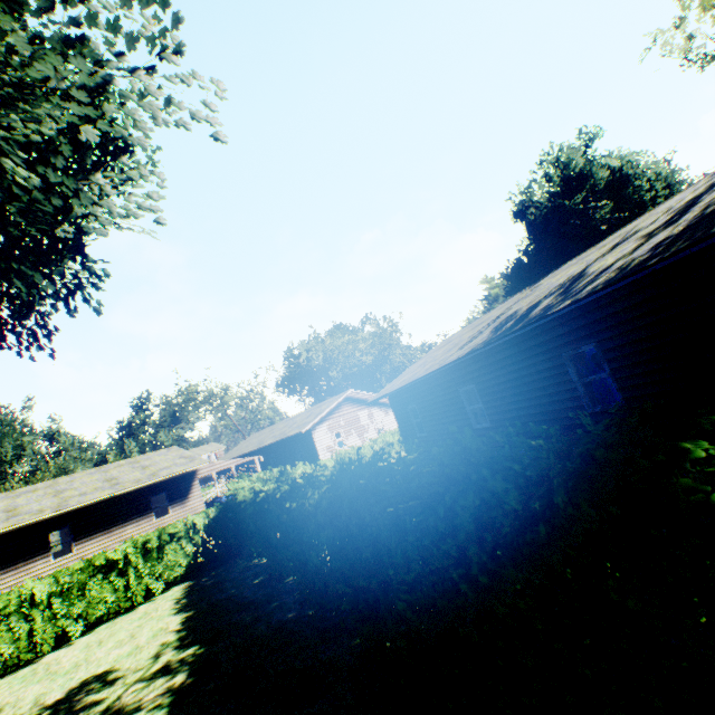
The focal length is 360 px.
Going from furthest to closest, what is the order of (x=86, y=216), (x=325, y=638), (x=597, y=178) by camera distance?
(x=597, y=178) → (x=86, y=216) → (x=325, y=638)

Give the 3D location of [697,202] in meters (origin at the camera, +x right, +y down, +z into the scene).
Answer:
(7.11, -3.23, 7.47)

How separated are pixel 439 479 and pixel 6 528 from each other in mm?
24235

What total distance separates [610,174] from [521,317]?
60.7 m

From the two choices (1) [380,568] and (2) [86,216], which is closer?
(1) [380,568]

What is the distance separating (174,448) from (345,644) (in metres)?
26.8

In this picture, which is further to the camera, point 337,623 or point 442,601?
point 337,623

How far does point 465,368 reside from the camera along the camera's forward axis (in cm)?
1323

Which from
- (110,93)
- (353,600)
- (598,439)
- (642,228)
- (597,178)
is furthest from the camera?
(597,178)

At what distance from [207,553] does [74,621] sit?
4.34 m

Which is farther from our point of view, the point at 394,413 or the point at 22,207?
the point at 394,413

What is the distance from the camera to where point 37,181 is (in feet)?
18.2

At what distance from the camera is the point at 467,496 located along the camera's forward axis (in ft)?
9.40

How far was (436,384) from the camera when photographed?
15.4 m

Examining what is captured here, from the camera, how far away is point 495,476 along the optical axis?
2.73 meters

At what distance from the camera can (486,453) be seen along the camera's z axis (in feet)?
10.3

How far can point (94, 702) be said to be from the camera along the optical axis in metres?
7.46

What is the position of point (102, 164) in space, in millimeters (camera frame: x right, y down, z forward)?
(-7955, -6005, 11141)

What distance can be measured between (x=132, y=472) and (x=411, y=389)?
19984 millimetres

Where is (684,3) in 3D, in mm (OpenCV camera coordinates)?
(18324, -19828, 20047)

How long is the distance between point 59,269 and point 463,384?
1315cm

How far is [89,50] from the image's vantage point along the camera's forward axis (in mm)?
8242

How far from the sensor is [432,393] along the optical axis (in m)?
15.9
